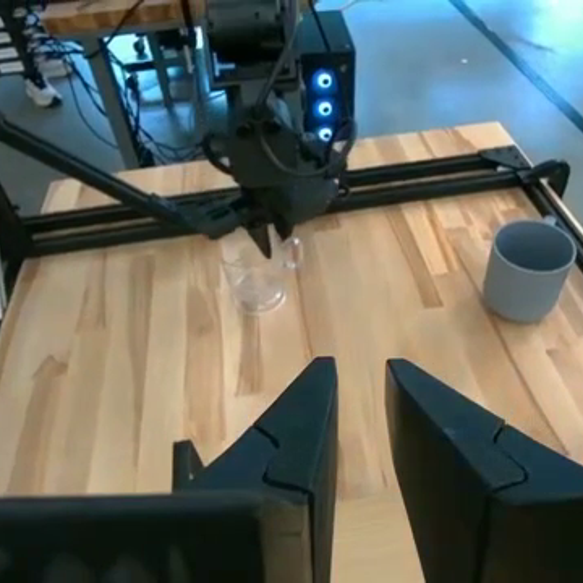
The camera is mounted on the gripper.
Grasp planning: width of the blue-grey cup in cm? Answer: 7.9
